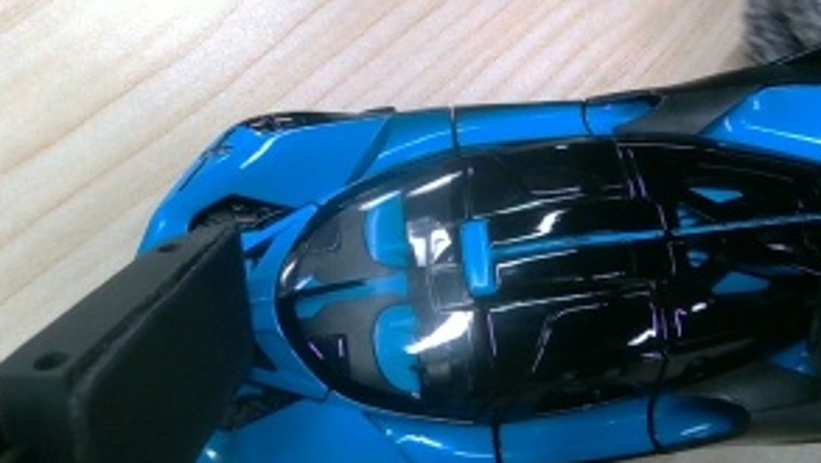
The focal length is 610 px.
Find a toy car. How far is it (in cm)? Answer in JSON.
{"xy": [536, 265], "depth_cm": 8.6}
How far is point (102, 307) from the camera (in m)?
0.066
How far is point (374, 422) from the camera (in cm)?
9.1
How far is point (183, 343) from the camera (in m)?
0.071
